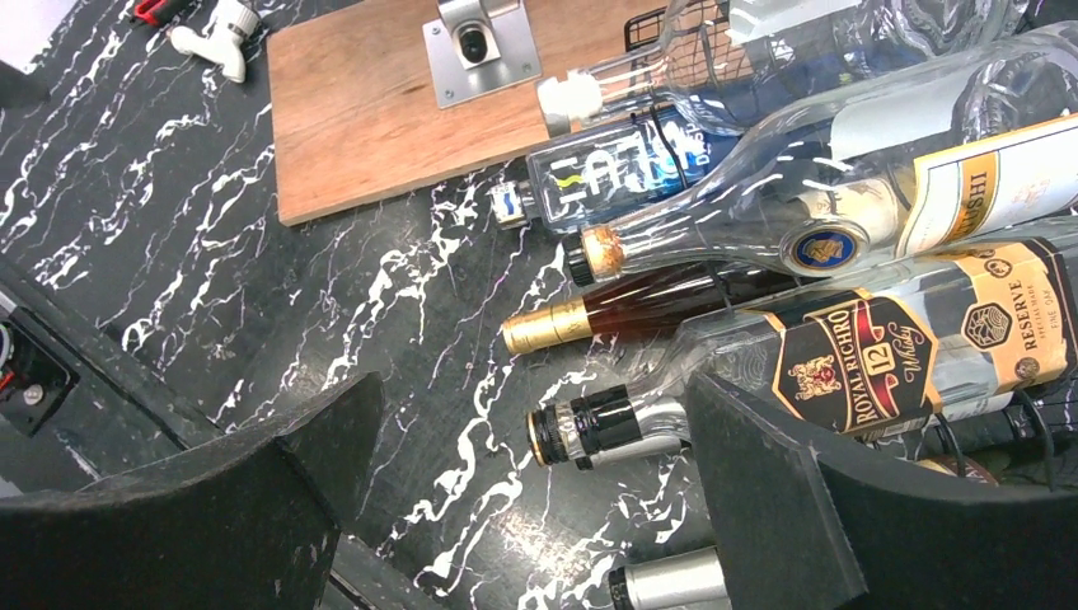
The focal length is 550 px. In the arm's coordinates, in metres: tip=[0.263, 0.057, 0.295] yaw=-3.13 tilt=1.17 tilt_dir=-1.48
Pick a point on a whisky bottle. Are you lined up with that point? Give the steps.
Whisky bottle: pixel (914, 159)
Spot straight below the gripper: (584, 421)
Error right in the image ≈ 0.149 m
Error up in the image ≈ 0.102 m
Image right, in the arm's axes = (cos(yaw), sin(yaw)) = (cos(-3.13), sin(-3.13)) = (-1.000, -0.012)
Image up, in the arm's axes = (-sin(yaw), cos(yaw)) = (0.012, -1.000)
Move = error right × image right + error up × image up = 0.149 × (-1.000, -0.012) + 0.102 × (0.012, -1.000) = (-0.148, -0.104) m
Target = tip + move = (0.263, 0.057) + (-0.148, -0.104) = (0.115, -0.047) m
Distance to move = √((-0.148)² + (-0.104)²) = 0.181 m
Lined up (within 0.02 m)? 0.181 ≥ 0.02, so no
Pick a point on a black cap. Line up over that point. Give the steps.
Black cap: pixel (577, 266)
Spot straight below the gripper: (584, 421)
Error right in the image ≈ 0.001 m
Error up in the image ≈ 0.077 m
Image right, in the arm's axes = (cos(yaw), sin(yaw)) = (cos(-3.13), sin(-3.13)) = (-1.000, -0.012)
Image up, in the arm's axes = (-sin(yaw), cos(yaw)) = (0.012, -1.000)
Move = error right × image right + error up × image up = 0.001 × (-1.000, -0.012) + 0.077 × (0.012, -1.000) = (0.000, -0.077) m
Target = tip + move = (0.263, 0.057) + (0.000, -0.077) = (0.263, -0.020) m
Distance to move = √(0.000² + (-0.077)²) = 0.077 m
Lined up before the move (within 0.02 m)? 0.077 ≥ 0.02, so no
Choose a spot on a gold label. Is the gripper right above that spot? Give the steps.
Gold label: pixel (1020, 317)
Spot straight below the gripper: (584, 421)
Error right in the image ≈ 0.186 m
Error up in the image ≈ 0.036 m
Image right, in the arm's axes = (cos(yaw), sin(yaw)) = (cos(-3.13), sin(-3.13)) = (-1.000, -0.012)
Image up, in the arm's axes = (-sin(yaw), cos(yaw)) = (0.012, -1.000)
Move = error right × image right + error up × image up = 0.186 × (-1.000, -0.012) + 0.036 × (0.012, -1.000) = (-0.186, -0.038) m
Target = tip + move = (0.263, 0.057) + (-0.186, -0.038) = (0.077, 0.019) m
Distance to move = √((-0.186)² + (-0.038)²) = 0.190 m
Lined up (within 0.02 m)? 0.190 ≥ 0.02, so no
